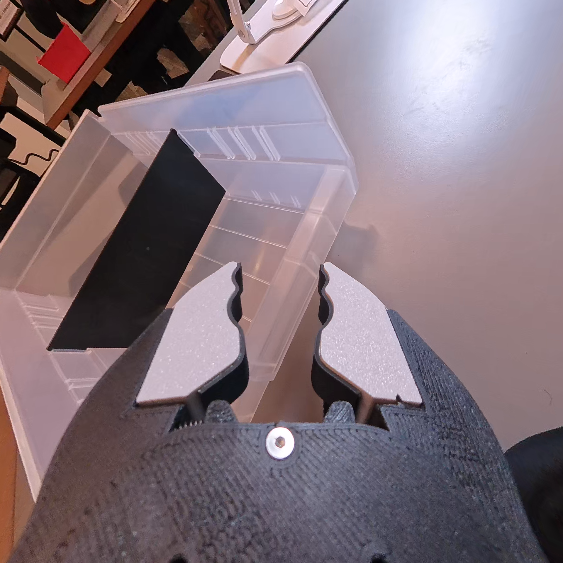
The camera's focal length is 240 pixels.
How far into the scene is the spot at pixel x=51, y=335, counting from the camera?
7.7in.
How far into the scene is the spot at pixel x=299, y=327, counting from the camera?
6.9in.
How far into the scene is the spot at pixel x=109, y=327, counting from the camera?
7.8in.
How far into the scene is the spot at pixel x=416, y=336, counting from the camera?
3.2in.
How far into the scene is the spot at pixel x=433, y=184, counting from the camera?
6.5in.
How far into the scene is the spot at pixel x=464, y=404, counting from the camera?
2.4in.
